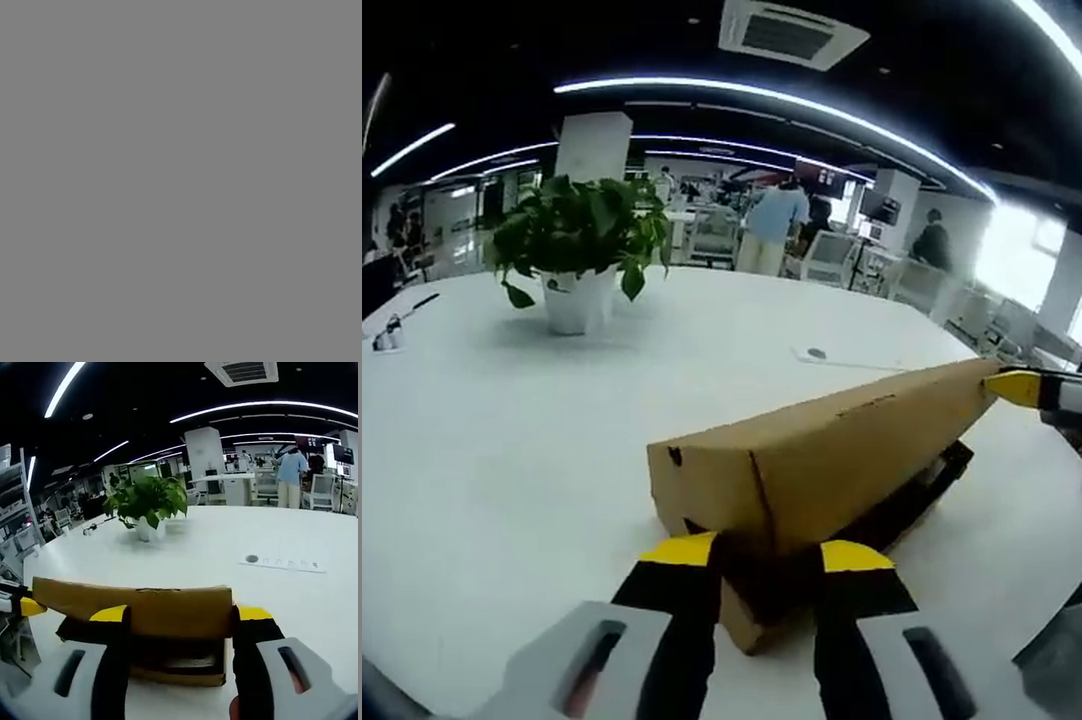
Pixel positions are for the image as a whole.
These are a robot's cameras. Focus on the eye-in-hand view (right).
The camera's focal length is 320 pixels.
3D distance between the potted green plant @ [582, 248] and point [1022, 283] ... 5.0 meters
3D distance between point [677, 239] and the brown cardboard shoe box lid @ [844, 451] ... 3.5 meters
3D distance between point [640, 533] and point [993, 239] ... 5.5 meters
